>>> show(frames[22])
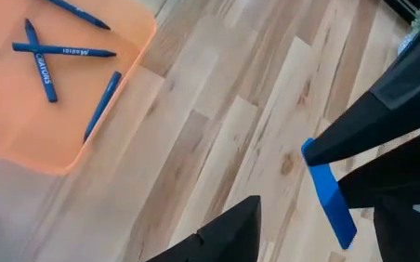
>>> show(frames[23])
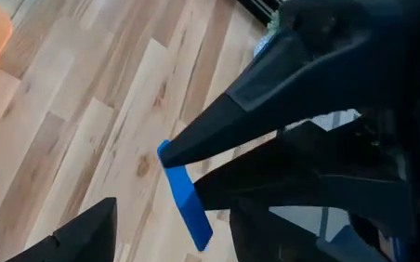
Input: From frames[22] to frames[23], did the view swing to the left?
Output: no
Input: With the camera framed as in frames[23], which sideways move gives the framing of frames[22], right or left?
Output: left
